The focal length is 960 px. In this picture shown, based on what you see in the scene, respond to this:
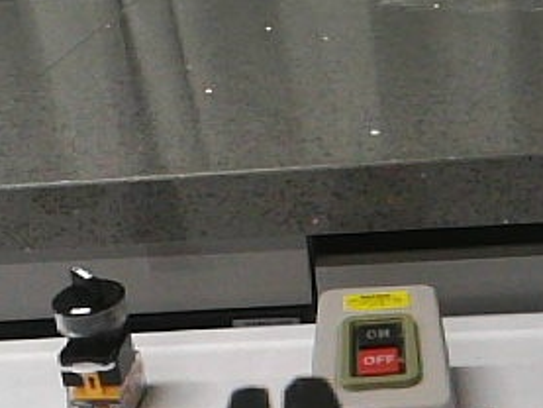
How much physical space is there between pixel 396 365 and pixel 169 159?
0.642 feet

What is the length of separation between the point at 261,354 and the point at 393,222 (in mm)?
100

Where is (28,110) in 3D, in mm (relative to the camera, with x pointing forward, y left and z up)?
(662, 166, 64)

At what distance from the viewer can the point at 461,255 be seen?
1.727 feet

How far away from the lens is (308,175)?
1.640 ft

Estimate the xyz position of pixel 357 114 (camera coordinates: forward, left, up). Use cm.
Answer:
(57.5, -5.2, 5.3)

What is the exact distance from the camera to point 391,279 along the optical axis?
0.535 metres

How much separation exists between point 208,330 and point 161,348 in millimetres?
29

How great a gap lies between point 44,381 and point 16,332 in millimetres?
64

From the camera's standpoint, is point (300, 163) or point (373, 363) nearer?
point (373, 363)

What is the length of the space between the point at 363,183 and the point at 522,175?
0.080 m

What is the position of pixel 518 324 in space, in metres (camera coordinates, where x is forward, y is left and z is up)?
(0.515, -0.131, -0.064)

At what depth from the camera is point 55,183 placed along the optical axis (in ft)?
1.696

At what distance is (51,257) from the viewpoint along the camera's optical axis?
21.43 inches

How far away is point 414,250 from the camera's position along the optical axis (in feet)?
1.734

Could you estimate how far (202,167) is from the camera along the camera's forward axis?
51.6 cm

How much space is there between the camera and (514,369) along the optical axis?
1.566 ft

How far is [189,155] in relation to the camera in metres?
0.537

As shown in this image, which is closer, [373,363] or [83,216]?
[373,363]

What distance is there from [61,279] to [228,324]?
3.88 inches
